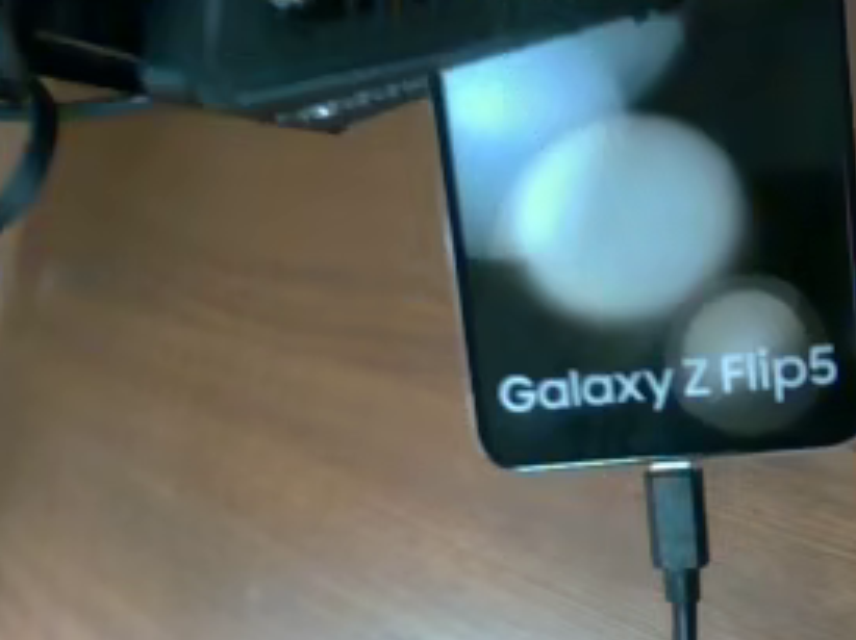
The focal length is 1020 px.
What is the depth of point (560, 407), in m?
0.182
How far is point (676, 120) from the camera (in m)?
0.169
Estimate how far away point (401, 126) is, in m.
0.470
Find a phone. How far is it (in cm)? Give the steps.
Pixel: (645, 138)
Endpoints: (447, 177), (855, 146)
Apparent span = √((855 - 447)² + (177 - 146)²) = 409 px
Physical span ≈ 6.8 cm
Distance = focal length × physical span / apparent span = 1020 × 6.8 / 409 = 17.0 cm
